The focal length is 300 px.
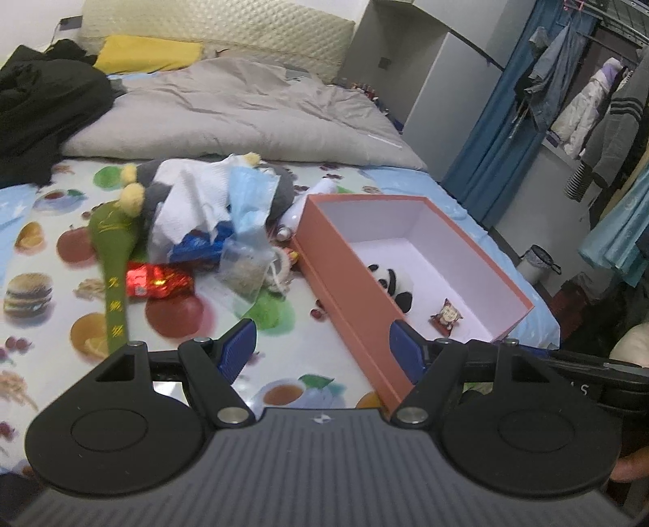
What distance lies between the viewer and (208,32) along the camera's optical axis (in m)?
1.391

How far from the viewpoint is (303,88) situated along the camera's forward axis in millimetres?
1140

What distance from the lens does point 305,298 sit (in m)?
0.480

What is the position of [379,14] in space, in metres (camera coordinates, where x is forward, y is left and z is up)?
(1.654, -0.399, 1.737)

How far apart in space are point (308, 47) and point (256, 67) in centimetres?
90.0

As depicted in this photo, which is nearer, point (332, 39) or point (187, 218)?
point (187, 218)

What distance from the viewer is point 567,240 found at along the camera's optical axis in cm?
174.5

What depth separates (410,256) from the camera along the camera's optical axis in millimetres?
655

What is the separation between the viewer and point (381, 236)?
2.169 ft

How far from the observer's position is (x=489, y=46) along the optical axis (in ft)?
5.249

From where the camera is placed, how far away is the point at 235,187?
1.493 ft

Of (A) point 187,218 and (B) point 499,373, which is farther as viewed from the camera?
(A) point 187,218

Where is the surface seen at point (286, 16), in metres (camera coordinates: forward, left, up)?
(1.485, 0.235, 1.527)

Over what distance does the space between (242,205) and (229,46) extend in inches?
66.62

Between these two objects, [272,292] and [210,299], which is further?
[272,292]

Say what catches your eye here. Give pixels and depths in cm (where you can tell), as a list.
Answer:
- grey plush (279, 191)
- yellow cloth (150, 52): 118.9 cm
- small bin (538, 263): 178.4 cm
- grey duvet (243, 109): 82.6 cm
- green plush stick (112, 251): 36.1 cm
- red snack packet (445, 316): 50.2 cm

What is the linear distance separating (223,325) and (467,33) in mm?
2261

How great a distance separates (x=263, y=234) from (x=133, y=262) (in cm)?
20.3
